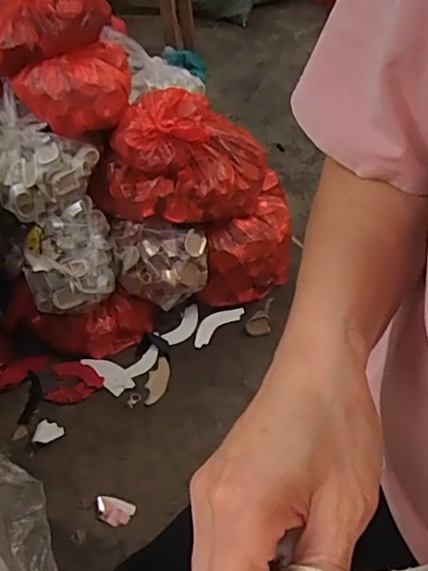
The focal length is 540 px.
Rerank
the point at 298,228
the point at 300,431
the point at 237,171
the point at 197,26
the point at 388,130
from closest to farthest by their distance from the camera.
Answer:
the point at 300,431 < the point at 388,130 < the point at 237,171 < the point at 298,228 < the point at 197,26

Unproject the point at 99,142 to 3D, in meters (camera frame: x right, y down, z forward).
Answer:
(-0.225, -0.282, 1.043)

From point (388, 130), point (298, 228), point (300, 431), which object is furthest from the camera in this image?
point (298, 228)

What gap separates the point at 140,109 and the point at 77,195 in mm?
203

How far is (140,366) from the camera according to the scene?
3.665ft

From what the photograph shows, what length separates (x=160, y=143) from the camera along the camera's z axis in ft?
3.229

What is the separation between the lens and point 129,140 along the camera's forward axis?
0.975m

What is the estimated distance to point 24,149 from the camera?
3.238ft

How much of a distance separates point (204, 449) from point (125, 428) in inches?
6.17

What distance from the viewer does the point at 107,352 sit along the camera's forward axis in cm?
113.6

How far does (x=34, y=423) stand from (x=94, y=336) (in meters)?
0.199

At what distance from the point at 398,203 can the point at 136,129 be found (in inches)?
30.04

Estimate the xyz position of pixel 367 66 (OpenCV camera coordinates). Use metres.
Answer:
(0.076, -0.108, 0.264)

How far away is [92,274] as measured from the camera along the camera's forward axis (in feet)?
3.414

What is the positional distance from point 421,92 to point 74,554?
896 millimetres

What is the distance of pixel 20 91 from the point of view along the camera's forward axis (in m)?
0.981

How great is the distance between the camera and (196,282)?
43.78 inches

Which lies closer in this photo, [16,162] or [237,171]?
[16,162]

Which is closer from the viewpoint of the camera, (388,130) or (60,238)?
(388,130)

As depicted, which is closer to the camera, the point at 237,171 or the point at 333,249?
the point at 333,249

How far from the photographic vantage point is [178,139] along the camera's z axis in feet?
3.262

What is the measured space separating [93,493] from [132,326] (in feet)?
1.093

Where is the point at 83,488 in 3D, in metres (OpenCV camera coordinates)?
(-0.230, 0.356, 0.960)
